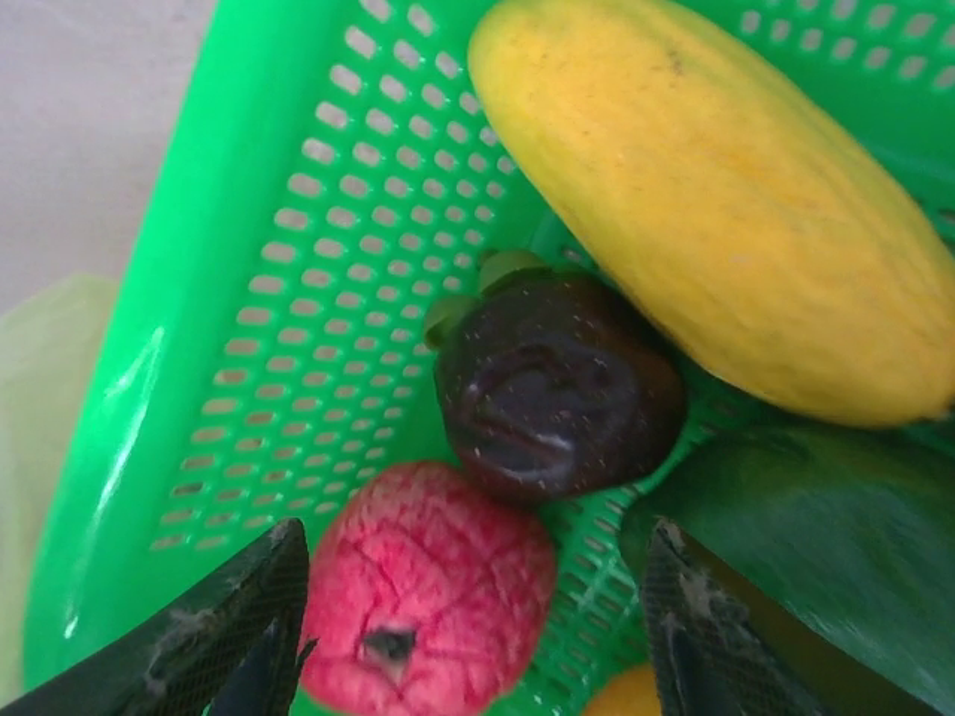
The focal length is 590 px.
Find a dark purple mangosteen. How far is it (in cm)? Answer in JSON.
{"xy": [552, 381], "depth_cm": 12.3}
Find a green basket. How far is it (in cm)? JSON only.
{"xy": [255, 269], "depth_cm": 11.9}
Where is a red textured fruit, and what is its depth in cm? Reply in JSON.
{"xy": [434, 598], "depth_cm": 13.1}
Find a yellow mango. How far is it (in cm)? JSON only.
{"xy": [716, 196], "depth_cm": 10.9}
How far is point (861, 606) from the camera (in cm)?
9.8
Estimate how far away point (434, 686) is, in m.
0.131
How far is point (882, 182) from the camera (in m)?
0.107
